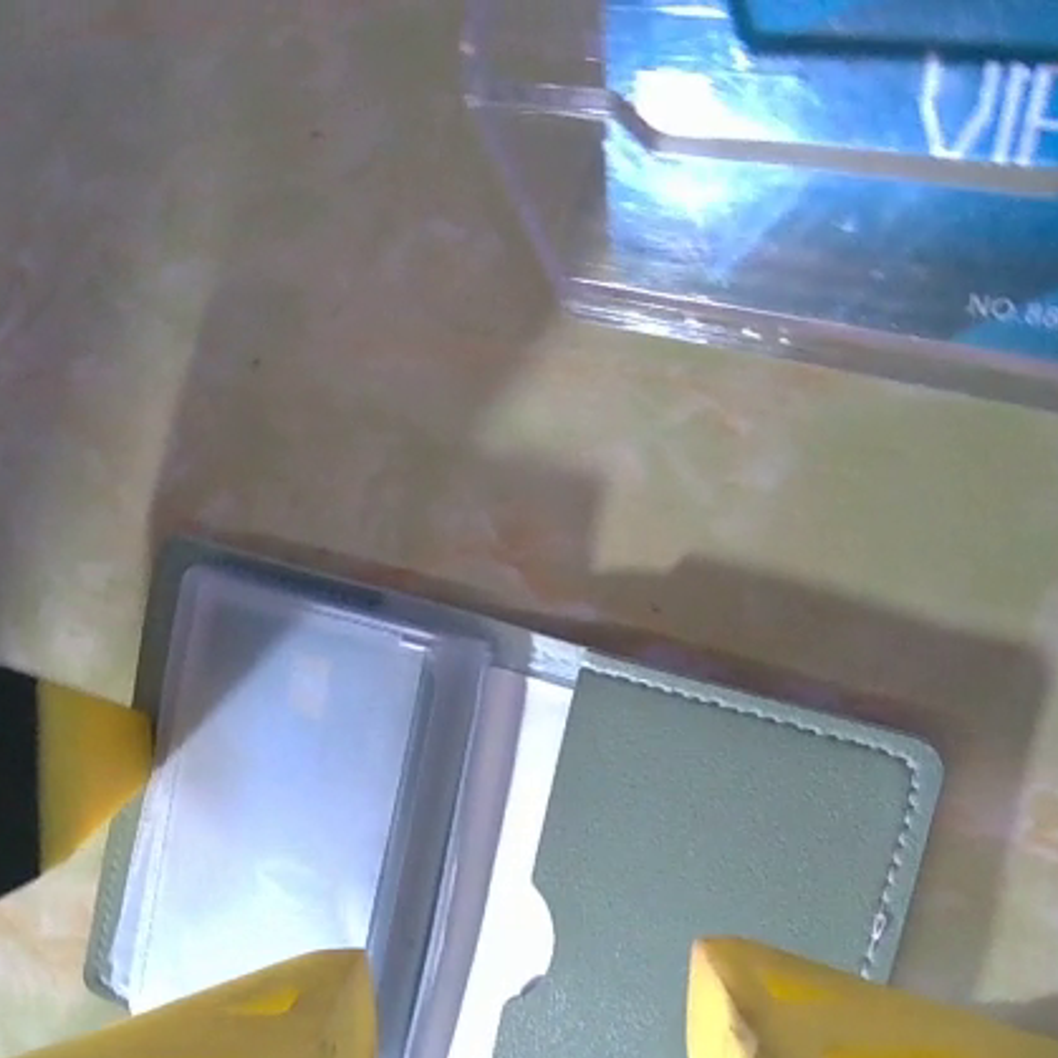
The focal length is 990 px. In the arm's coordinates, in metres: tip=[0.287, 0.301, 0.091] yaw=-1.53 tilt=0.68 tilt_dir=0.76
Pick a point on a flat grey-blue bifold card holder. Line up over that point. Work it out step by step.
Flat grey-blue bifold card holder: at (733, 859)
Where the gripper would land: (734, 861)
Offset right in the picture ~ -0.001 m
Offset up in the picture ~ 0.000 m
Picture right, in the arm's axes = (cos(yaw), sin(yaw)) = (cos(-1.53), sin(-1.53)) = (0.041, -0.999)
Picture up, in the arm's axes = (-sin(yaw), cos(yaw)) = (0.999, 0.041)
Move = offset right * picture right + offset up * picture up = -0.001 * (0.041, -0.999) + 0.000 * (0.999, 0.041) = (0.000, 0.001) m
Goal = tip + move = (0.287, 0.301) + (0.000, 0.001) = (0.287, 0.302) m
Length of the move = sqrt(0.000**2 + 0.001**2) = 0.001 m
Already lined up (within 0.02 m)? 0.001 < 0.02, so yes
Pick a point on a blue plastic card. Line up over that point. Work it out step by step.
Blue plastic card: at (910, 180)
Where the gripper would land: (734, 861)
Offset right in the picture ~ 0.033 m
Offset up in the picture ~ 0.091 m
Picture right, in the arm's axes = (cos(yaw), sin(yaw)) = (cos(-1.53), sin(-1.53)) = (0.041, -0.999)
Picture up, in the arm's axes = (-sin(yaw), cos(yaw)) = (0.999, 0.041)
Move = offset right * picture right + offset up * picture up = 0.033 * (0.041, -0.999) + 0.091 * (0.999, 0.041) = (0.092, -0.029) m
Goal = tip + move = (0.287, 0.301) + (0.092, -0.029) = (0.379, 0.272) m
Length of the move = sqrt(0.092**2 + (-0.029)**2) = 0.096 m
Already lined up (within 0.02 m)? 0.096 >= 0.02, so no
